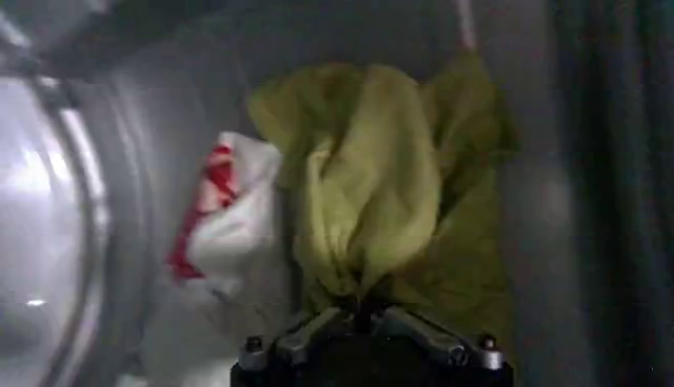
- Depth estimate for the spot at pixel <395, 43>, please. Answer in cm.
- 22.3 cm
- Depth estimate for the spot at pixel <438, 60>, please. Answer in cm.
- 21.5 cm
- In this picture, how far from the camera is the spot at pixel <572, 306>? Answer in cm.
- 18.5 cm
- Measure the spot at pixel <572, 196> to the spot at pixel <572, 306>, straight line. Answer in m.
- 0.059 m
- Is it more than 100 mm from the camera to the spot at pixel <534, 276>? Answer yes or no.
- yes
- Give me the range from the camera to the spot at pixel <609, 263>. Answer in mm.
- 178 mm
